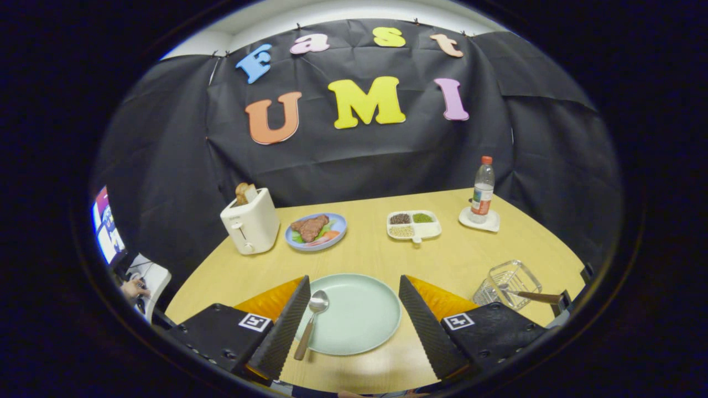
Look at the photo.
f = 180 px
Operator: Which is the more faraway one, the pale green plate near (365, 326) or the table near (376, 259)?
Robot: table
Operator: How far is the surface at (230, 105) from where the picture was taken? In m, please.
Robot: 0.612
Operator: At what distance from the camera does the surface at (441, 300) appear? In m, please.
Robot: 0.091
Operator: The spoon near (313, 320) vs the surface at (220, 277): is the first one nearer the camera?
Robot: Yes.
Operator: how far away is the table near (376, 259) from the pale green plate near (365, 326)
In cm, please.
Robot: 20.3
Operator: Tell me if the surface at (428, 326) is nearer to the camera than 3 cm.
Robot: No.
